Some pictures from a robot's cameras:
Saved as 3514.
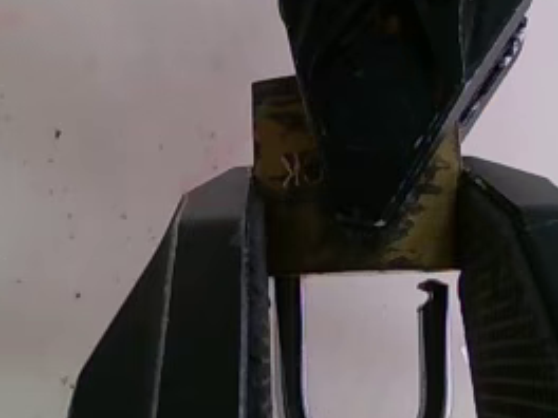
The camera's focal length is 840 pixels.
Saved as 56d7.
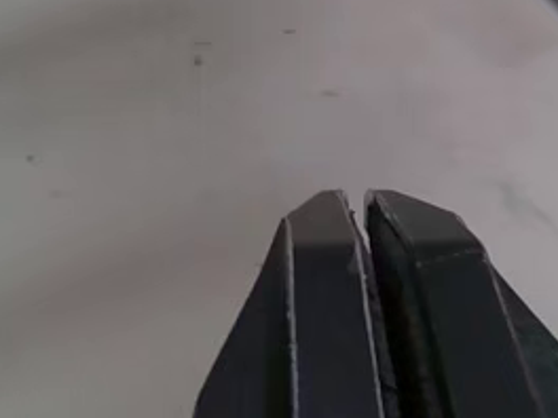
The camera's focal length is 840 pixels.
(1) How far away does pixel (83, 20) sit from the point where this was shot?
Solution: ~149 mm
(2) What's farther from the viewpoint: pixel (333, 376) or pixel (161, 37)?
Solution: pixel (161, 37)
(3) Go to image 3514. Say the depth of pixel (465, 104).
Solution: ~92 mm
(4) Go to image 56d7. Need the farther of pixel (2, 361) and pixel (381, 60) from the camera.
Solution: pixel (381, 60)
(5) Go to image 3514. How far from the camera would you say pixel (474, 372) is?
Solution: ~87 mm
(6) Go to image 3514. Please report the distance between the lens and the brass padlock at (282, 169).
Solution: ~94 mm
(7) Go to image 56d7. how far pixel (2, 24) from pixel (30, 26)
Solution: ~5 mm
